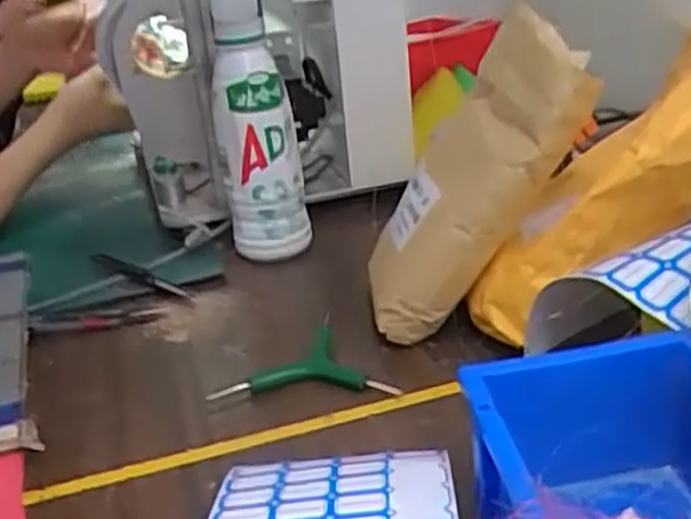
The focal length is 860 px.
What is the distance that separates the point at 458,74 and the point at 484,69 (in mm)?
401

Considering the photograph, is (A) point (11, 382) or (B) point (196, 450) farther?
(A) point (11, 382)

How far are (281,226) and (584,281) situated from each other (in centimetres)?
32.6

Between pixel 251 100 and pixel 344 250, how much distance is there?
14.9 centimetres

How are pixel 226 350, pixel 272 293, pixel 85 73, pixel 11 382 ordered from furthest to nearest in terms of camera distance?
pixel 85 73
pixel 272 293
pixel 226 350
pixel 11 382

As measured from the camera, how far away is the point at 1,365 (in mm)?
586

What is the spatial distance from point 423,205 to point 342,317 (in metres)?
0.103

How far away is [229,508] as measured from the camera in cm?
43.2

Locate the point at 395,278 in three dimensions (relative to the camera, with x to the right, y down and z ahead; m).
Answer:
(0.034, 0.013, 0.591)

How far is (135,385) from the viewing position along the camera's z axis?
0.593m

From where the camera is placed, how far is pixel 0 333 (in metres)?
0.618

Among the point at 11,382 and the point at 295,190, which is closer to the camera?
the point at 11,382

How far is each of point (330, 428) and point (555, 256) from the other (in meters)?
0.180

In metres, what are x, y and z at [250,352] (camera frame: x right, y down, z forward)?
(-0.068, 0.066, 0.618)

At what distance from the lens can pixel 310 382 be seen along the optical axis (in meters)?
0.562

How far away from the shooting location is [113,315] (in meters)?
0.682

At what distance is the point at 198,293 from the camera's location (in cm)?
70.7

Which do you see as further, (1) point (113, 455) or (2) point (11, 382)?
(2) point (11, 382)

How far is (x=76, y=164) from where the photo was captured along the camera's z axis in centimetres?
105.6

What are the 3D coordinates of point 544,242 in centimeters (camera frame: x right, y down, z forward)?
(12.6, -1.1, 53.9)

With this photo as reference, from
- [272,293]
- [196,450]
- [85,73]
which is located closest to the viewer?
[196,450]

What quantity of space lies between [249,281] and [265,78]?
0.170 meters

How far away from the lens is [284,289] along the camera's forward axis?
0.711 m
